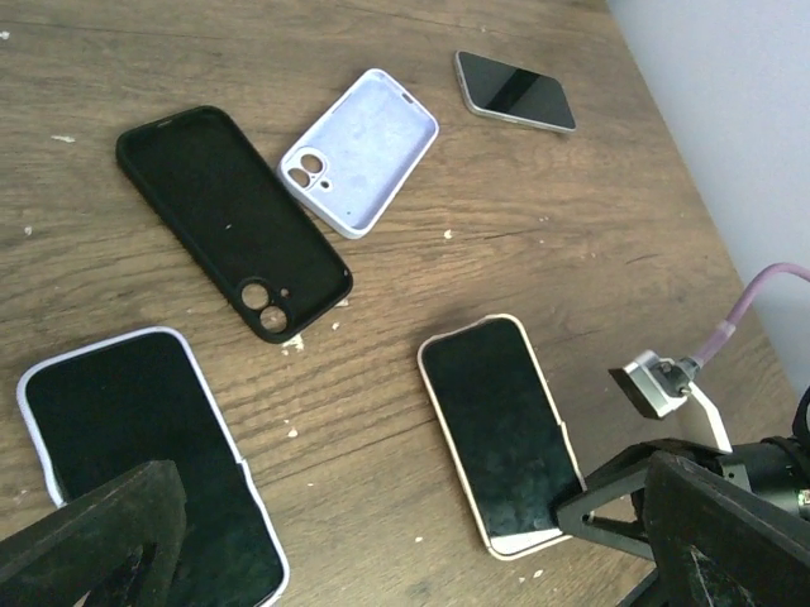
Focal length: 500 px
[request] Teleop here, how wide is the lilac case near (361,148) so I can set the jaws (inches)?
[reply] 3.0 in
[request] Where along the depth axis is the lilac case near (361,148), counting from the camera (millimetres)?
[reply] 378 mm
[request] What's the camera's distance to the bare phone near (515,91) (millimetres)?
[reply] 506 mm
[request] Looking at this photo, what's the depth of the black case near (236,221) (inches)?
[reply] 12.0 in
